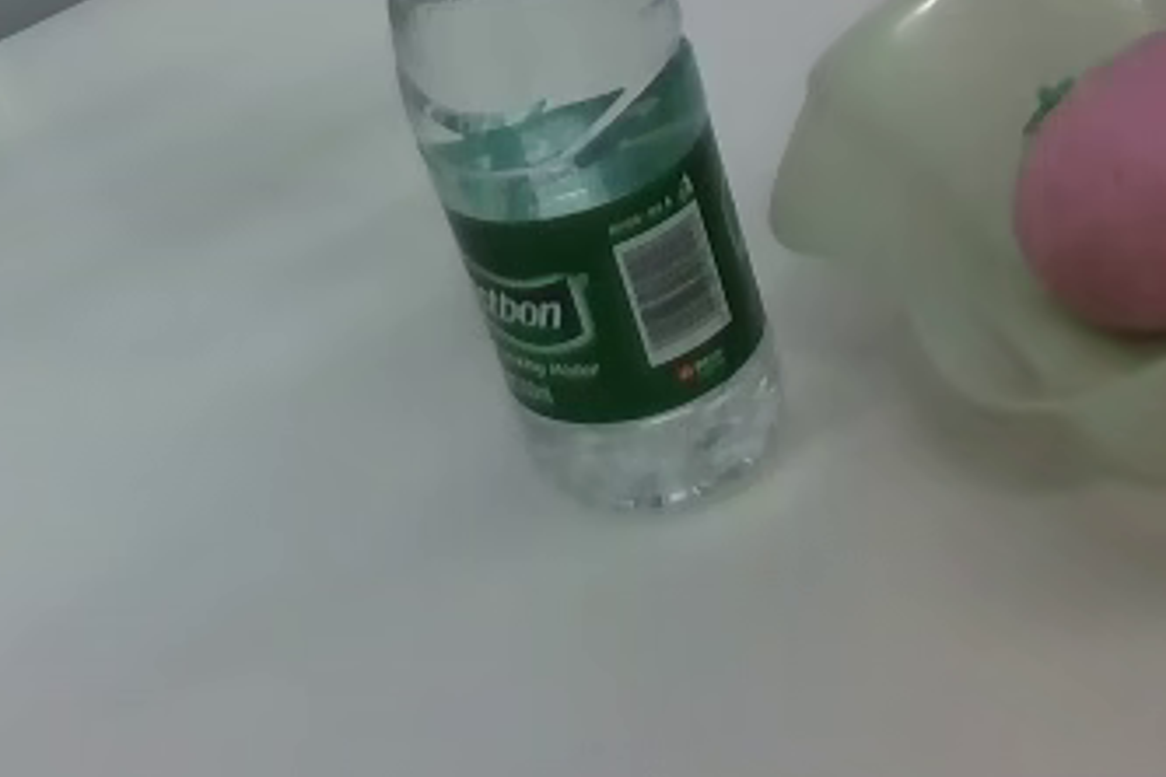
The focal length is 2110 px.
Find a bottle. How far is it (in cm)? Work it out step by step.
Location: (547, 78)
Opposite edges: (420, 144), (695, 62)
Size in the image = sqrt((695 - 420)^2 + (144 - 62)^2) = 287 px
Actual size: about 5.7 cm
Distance from the camera = focal length * actual size / size in the image = 2110 * 5.7 / 287 = 41.9 cm
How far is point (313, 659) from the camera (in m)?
0.46
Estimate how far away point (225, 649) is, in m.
0.48
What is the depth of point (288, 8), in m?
0.77
